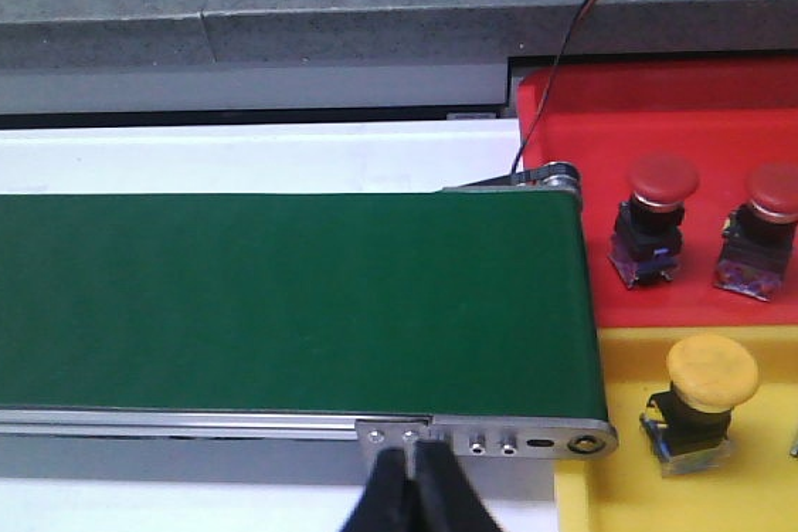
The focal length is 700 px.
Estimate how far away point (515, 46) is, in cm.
50.8
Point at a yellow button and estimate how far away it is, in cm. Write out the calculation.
Position in the image: (713, 372)
Edges: (676, 389), (749, 352)
Size in pixels = sqrt((749 - 676)**2 + (389 - 352)**2) = 82 px
Real size ~ 3.7 cm
Distance = focal length * real size / size in pixels = 700 * 3.7 / 82 = 31.6 cm
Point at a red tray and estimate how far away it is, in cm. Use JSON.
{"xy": [734, 114], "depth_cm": 53.5}
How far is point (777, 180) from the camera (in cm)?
37.2
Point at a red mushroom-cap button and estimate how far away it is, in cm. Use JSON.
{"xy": [662, 178], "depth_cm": 38.1}
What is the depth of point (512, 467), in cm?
36.7
